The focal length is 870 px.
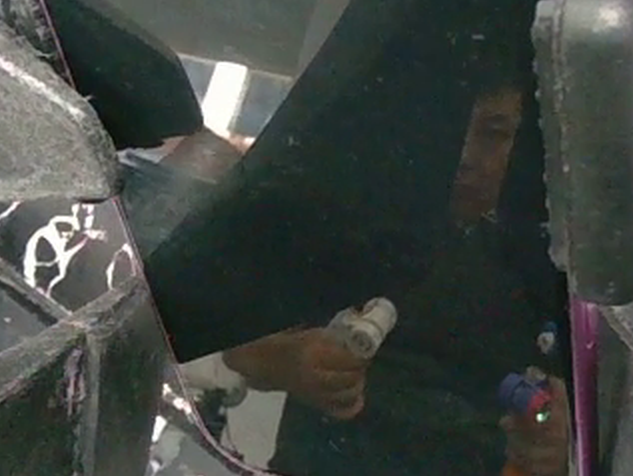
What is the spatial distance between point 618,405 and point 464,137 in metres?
0.033

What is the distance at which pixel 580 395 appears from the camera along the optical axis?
0.091m

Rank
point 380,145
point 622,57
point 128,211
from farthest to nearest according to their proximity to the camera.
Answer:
point 128,211 → point 380,145 → point 622,57

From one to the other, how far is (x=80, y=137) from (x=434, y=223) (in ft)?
0.150

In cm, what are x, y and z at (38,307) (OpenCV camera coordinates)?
(-12.4, 3.1, 41.2)

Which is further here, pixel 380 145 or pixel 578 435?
pixel 380 145

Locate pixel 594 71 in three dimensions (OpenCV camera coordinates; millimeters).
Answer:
(26, -16, 78)

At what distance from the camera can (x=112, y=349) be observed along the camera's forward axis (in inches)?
4.39

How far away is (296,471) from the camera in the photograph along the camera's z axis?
0.137 meters

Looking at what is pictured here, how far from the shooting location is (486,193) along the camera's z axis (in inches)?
3.84

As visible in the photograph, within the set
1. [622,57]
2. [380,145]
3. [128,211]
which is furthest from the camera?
[128,211]

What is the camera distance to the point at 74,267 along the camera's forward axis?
1.330 feet

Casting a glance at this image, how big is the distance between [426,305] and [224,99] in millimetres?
36

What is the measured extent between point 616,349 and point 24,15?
8.6 cm

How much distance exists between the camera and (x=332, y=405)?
127 mm

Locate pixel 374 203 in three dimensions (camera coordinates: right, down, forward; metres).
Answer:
(0.007, -0.004, 0.105)

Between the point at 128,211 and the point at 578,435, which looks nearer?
the point at 578,435

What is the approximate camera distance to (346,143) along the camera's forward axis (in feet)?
0.334

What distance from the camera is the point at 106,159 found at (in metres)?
0.114

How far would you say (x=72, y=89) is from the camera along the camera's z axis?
11.4 centimetres

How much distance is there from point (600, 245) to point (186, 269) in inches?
2.31
